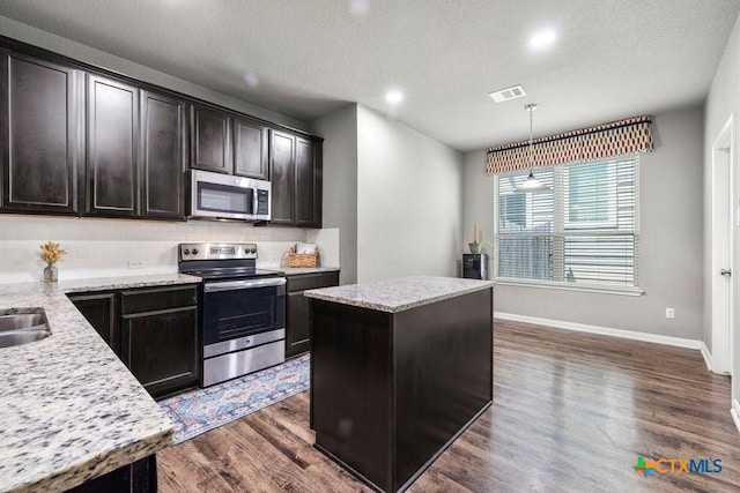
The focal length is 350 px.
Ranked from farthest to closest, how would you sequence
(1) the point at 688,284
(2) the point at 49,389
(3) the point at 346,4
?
1. (1) the point at 688,284
2. (3) the point at 346,4
3. (2) the point at 49,389

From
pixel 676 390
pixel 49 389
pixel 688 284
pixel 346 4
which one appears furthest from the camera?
pixel 688 284

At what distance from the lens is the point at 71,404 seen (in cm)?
66

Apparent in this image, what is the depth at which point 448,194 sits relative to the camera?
5.50 meters

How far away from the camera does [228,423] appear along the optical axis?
2338mm

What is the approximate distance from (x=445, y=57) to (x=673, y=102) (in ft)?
9.16

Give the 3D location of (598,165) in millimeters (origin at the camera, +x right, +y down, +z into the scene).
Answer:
(3025, -1072, 4621)

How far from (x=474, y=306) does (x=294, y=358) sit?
6.76ft

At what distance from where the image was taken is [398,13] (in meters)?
2.38

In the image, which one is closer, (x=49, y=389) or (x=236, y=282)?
(x=49, y=389)

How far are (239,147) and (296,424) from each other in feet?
8.48

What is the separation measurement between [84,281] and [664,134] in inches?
238

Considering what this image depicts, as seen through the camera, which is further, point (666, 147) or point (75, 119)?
point (666, 147)

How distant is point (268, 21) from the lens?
8.14 feet

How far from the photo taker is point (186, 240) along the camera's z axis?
3.43 m

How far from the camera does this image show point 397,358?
1.69 metres

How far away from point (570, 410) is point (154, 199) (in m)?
3.64

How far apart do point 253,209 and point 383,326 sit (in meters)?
2.35

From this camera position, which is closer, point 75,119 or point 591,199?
point 75,119

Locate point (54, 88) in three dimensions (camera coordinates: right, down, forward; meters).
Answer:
(-2.19, -1.10, 2.42)

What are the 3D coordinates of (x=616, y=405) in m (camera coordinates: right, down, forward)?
(1.82, 1.18, 2.58)

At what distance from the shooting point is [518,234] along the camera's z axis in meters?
5.34

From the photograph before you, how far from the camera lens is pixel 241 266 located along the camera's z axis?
12.4 ft
